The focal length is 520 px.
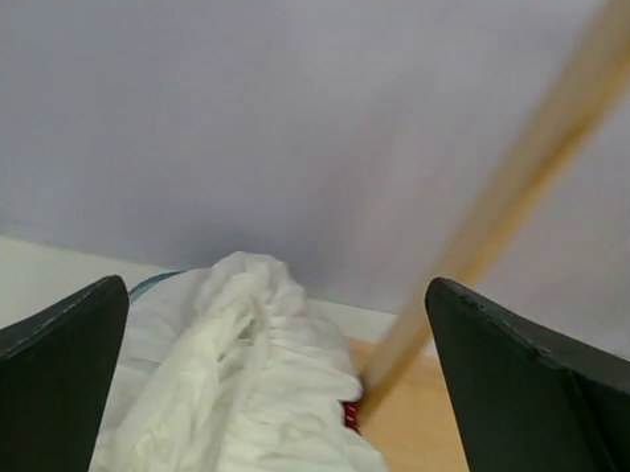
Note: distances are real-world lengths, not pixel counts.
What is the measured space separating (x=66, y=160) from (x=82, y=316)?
21.12 inches

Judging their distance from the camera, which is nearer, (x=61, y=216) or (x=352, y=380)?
(x=352, y=380)

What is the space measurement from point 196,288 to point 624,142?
18.79 inches

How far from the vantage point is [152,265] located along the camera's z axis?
71.8cm

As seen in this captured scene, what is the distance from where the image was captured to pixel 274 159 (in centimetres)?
57.8

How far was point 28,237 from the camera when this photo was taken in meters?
0.682

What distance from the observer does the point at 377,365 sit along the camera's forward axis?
49.9 cm

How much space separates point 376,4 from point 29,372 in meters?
0.442

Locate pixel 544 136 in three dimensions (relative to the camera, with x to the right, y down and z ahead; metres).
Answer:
(0.137, -0.060, 0.314)

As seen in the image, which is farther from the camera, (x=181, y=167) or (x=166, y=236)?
(x=166, y=236)

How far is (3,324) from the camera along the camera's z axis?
60.9 cm

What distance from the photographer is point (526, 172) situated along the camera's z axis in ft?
1.071

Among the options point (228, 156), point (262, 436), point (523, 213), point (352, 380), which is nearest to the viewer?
point (523, 213)

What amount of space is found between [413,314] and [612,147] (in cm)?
30.7

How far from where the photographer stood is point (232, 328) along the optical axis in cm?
42.0

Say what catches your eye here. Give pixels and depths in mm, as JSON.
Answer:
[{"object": "skirt", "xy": [246, 418], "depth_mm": 393}]

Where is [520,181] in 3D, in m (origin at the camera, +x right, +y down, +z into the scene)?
(0.129, -0.034, 0.330)

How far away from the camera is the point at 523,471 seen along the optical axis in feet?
0.316
